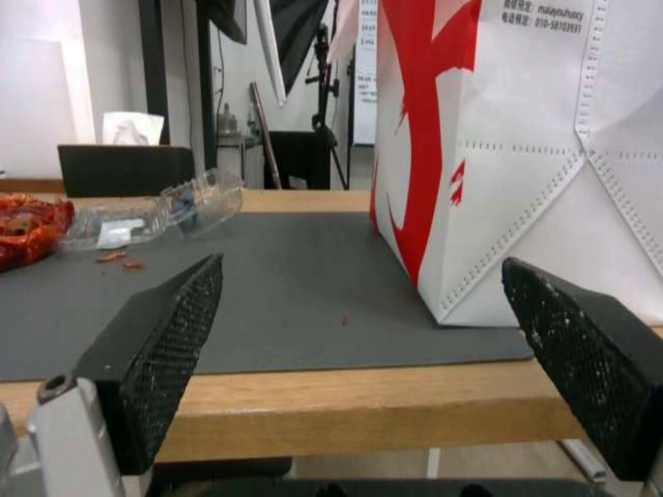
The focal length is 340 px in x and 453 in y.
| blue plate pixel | blue plate not found |
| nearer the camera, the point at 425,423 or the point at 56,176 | the point at 425,423 |
